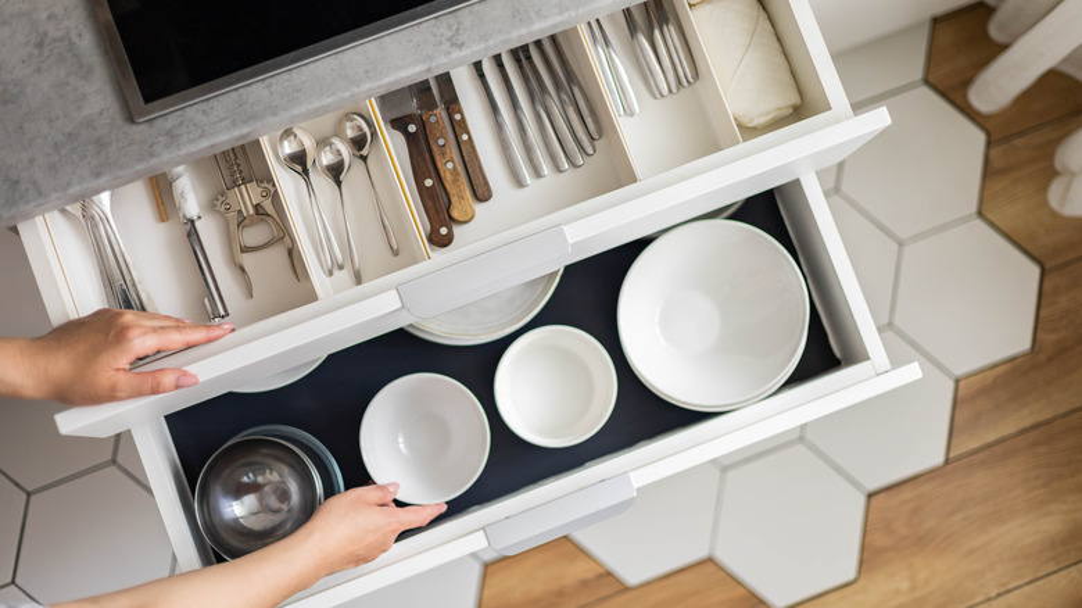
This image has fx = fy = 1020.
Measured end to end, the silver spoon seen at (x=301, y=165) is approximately 0.137m.
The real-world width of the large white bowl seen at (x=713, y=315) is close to 0.186m.
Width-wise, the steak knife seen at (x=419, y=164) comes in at 0.019m.
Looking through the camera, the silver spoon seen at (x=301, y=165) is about 0.927m away.
